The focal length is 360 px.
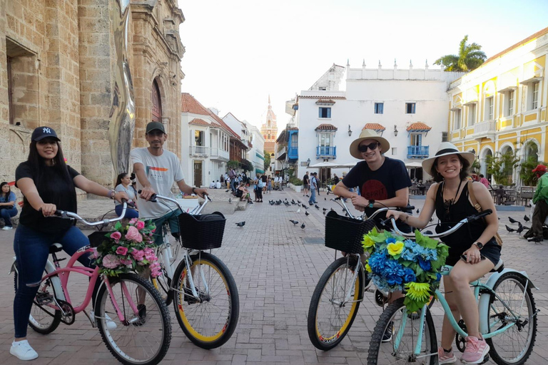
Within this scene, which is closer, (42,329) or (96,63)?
(42,329)

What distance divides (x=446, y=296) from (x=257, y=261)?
160 inches

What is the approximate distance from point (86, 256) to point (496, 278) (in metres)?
3.36

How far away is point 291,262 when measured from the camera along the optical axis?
21.0 ft

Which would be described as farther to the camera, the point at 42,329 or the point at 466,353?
the point at 42,329

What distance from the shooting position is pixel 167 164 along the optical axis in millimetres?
3877

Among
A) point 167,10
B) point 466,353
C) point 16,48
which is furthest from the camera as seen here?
point 167,10

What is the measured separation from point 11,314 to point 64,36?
11268 millimetres

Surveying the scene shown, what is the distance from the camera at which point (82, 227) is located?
29.3 feet

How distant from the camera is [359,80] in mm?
38688

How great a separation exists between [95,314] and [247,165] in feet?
215

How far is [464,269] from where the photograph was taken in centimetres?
246

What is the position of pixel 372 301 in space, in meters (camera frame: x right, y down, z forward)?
(1.22, 1.46, 4.43)

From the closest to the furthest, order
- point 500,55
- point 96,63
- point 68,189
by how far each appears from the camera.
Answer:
point 68,189
point 96,63
point 500,55

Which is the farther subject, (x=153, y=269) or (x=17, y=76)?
(x=17, y=76)

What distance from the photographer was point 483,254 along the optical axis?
261 cm

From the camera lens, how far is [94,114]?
43.8 ft

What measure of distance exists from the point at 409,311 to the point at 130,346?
2205 mm

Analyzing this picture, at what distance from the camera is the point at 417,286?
220 centimetres

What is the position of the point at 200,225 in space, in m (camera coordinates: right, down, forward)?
(-0.59, 0.35, 2.88)

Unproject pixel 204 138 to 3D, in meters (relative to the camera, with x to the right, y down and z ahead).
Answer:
(-8.14, -5.13, 42.06)

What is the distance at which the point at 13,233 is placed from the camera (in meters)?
8.36

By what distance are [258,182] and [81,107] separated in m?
9.61
